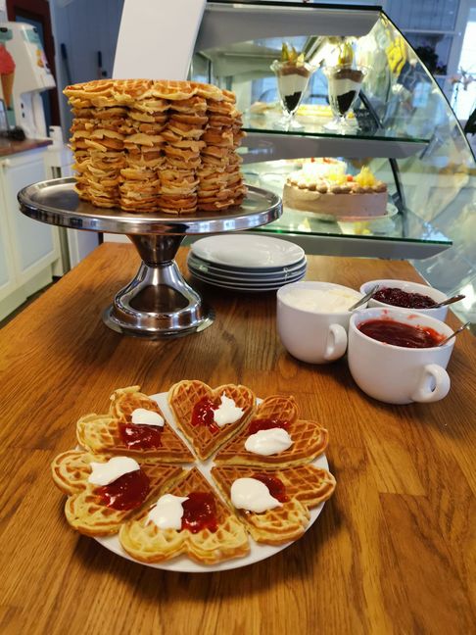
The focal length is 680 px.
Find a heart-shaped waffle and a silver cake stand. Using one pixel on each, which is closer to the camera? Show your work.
Heart-shaped waffle: pixel (93, 496), depth ≈ 61.0 cm
Silver cake stand: pixel (155, 249), depth ≈ 94.5 cm
Compare the depths: 61.0 < 94.5
Closer to the camera: heart-shaped waffle
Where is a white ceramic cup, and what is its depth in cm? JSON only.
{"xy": [399, 361], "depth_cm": 74.7}
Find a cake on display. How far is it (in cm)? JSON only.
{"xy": [335, 190], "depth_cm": 133.5}
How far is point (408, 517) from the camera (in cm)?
64.7
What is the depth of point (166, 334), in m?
0.934
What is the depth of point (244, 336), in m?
0.944
